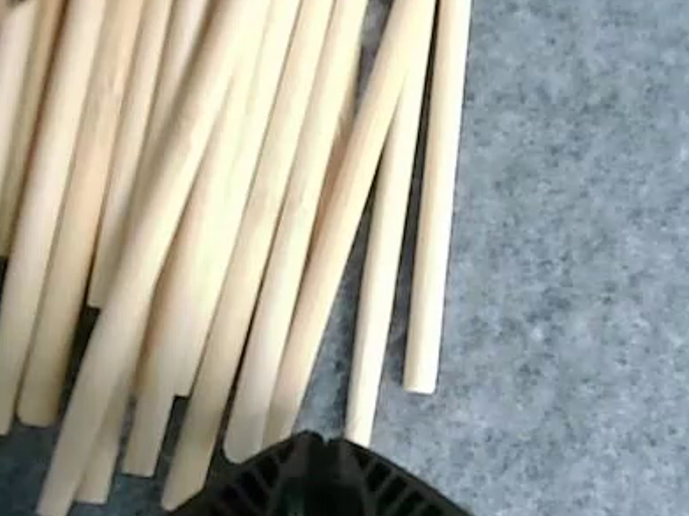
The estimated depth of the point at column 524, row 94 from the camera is 15.4 cm.
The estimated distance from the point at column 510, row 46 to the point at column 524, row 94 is 1.0 cm.
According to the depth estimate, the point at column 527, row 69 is 15.5 cm from the camera.
